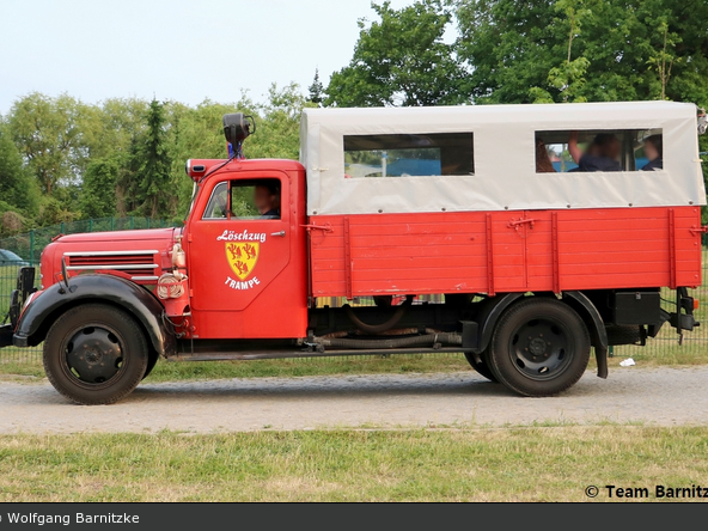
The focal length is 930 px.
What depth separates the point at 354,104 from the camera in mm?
44125

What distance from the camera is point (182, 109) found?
68375mm

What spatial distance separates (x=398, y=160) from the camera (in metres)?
9.82

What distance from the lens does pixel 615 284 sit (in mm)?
9938

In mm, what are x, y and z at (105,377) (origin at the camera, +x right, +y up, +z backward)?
(-2574, -1160, -9609)

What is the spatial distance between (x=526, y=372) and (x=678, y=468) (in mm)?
3709

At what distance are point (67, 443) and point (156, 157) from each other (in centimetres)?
5404

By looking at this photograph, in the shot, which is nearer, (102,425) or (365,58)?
(102,425)

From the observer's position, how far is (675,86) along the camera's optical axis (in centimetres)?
3594

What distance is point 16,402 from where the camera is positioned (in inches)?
388

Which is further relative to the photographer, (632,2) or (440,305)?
(632,2)

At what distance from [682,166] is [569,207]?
1.31m

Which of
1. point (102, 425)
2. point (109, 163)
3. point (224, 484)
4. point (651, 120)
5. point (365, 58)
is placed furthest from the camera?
point (109, 163)

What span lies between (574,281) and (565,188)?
1.00 m

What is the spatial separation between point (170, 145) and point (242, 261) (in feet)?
151

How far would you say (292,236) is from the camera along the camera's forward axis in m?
9.87

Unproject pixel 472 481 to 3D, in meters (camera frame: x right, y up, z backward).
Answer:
(0.78, -1.42, -6.09)

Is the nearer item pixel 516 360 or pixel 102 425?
pixel 102 425

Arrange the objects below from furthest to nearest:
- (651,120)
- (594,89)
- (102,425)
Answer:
1. (594,89)
2. (651,120)
3. (102,425)

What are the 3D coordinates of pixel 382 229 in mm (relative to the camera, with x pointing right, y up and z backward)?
(296, 385, -9766)

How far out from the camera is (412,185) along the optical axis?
9.78 metres

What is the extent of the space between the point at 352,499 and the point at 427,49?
41212 millimetres

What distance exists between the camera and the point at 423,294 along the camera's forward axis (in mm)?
10039
